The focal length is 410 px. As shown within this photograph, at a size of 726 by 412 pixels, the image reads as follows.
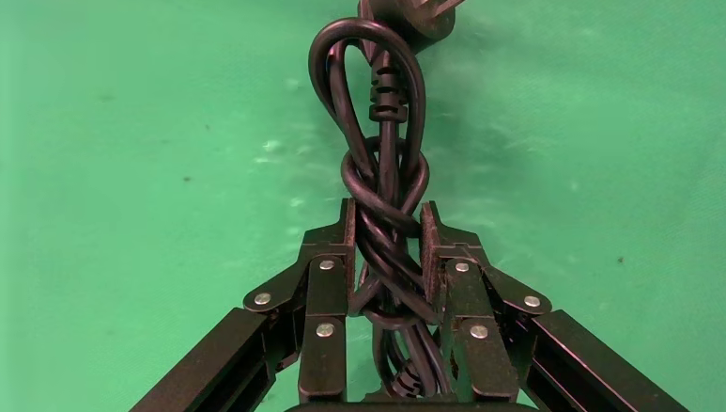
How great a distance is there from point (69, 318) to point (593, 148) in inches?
11.36

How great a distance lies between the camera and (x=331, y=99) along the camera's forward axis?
0.498ft

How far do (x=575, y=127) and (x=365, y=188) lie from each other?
0.10 m

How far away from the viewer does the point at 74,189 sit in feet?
0.70

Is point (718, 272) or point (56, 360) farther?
point (56, 360)

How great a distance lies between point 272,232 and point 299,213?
0.057ft

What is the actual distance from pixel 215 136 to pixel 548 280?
0.585 feet

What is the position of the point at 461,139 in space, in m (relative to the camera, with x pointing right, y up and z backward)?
(0.046, 0.031, -0.190)

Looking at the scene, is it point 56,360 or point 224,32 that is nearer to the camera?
point 224,32

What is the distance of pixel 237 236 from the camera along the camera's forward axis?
210 mm

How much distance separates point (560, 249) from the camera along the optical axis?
0.20m

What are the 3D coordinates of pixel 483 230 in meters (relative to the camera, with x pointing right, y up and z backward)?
(0.058, -0.012, -0.198)

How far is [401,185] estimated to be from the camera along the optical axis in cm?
15.9

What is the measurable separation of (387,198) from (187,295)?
0.437 feet

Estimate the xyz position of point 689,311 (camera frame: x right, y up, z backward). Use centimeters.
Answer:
(16.1, -5.2, -19.7)

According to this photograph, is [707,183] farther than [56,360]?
No

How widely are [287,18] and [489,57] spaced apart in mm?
93

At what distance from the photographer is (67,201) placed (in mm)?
214

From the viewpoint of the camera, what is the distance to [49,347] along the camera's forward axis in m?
0.23

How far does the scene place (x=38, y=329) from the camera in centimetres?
23.2

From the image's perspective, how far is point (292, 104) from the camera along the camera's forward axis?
194 millimetres
